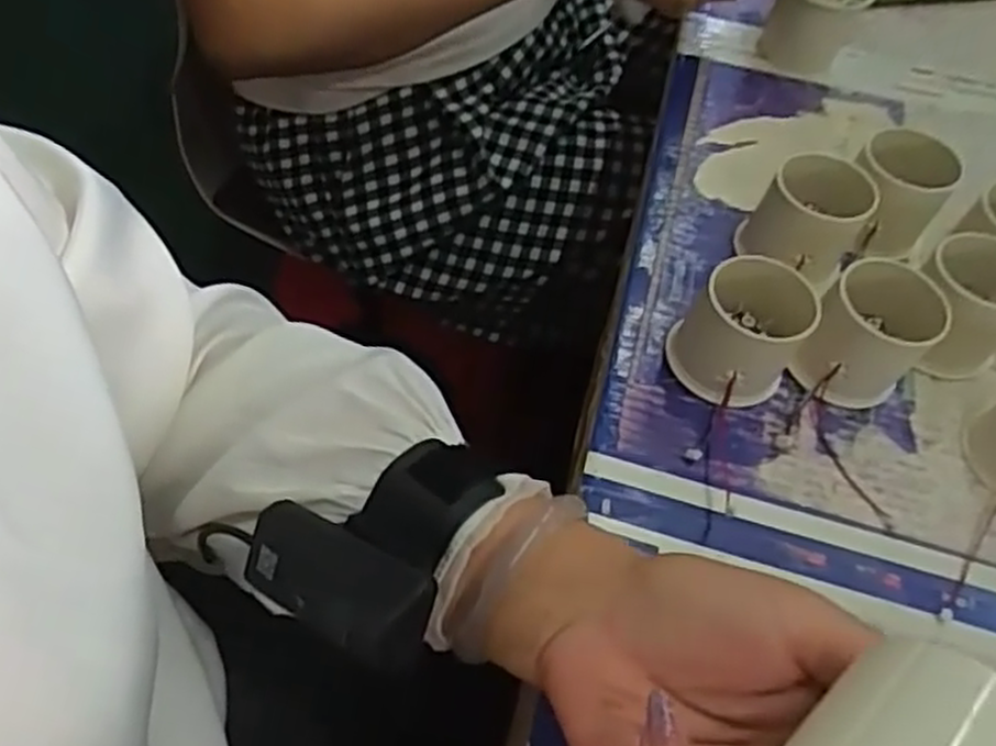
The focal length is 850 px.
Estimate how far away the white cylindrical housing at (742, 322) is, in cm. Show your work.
Edges: (789, 267), (697, 397)
True span ~ 7.7 cm
Span in the image = sqrt((789 - 697)**2 + (397 - 267)**2) = 159 px
Distance = focal length * true span / span in the image = 850 * 7.7 / 159 = 41.2 cm
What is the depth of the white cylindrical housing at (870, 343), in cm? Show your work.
Edges: (920, 271), (821, 398)
True span ~ 7.7 cm
Span in the image = sqrt((920 - 821)**2 + (398 - 271)**2) = 161 px
Distance = focal length * true span / span in the image = 850 * 7.7 / 161 = 40.7 cm
